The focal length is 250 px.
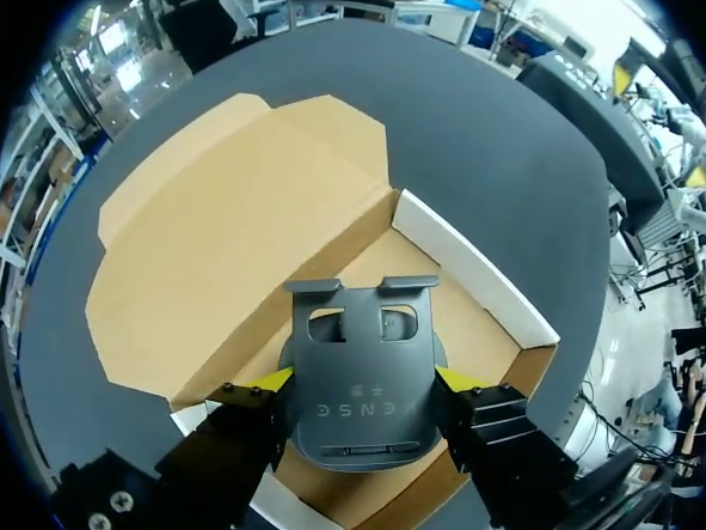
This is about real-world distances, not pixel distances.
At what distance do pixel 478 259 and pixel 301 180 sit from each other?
0.124 meters

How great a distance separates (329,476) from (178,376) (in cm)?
11.5

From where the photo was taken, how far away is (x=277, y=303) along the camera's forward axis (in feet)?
0.457

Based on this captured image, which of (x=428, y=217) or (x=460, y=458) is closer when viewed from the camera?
(x=460, y=458)

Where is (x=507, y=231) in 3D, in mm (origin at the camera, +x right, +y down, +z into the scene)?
(134, -31, 190)

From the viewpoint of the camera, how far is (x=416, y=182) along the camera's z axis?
0.203 metres

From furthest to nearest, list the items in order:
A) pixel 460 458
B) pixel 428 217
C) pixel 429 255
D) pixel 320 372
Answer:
pixel 429 255
pixel 428 217
pixel 320 372
pixel 460 458

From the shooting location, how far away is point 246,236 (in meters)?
0.139

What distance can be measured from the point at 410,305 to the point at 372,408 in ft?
0.160

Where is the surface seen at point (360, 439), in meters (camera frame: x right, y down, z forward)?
(0.002, 0.075, 0.090)

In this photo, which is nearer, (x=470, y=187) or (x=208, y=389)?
(x=208, y=389)

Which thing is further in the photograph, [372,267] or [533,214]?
[533,214]

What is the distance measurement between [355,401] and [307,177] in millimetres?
132

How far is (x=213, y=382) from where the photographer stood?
0.128 meters

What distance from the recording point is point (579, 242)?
0.632ft

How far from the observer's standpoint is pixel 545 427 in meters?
0.130

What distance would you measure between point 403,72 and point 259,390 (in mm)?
394

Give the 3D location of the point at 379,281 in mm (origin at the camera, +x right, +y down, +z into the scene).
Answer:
(18, 11, 171)

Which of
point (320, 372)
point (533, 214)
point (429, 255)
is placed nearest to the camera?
point (320, 372)

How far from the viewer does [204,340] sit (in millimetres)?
117

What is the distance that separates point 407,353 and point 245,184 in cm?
14.2

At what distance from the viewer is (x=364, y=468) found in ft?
0.291

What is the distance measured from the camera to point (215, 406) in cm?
7.0
